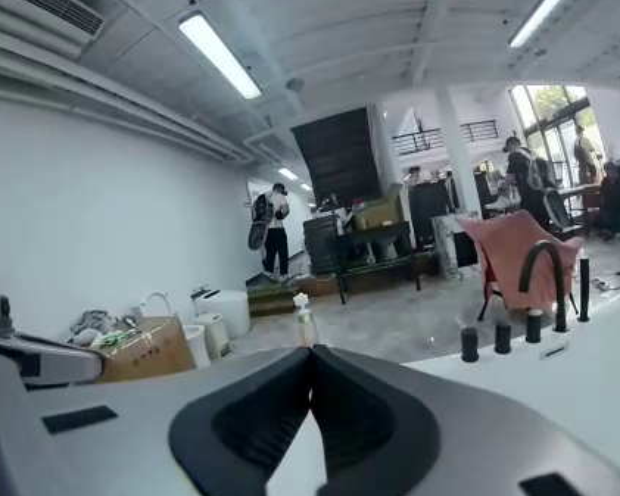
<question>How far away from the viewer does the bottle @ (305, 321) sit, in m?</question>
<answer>0.602</answer>
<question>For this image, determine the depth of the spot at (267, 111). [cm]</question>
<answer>302.2</answer>
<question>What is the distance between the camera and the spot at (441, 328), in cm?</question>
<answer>158.7</answer>
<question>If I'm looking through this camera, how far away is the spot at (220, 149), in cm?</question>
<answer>331.2</answer>
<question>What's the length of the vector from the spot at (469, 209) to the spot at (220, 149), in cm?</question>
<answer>387.4</answer>
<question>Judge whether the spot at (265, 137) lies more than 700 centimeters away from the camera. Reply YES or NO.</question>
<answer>NO</answer>
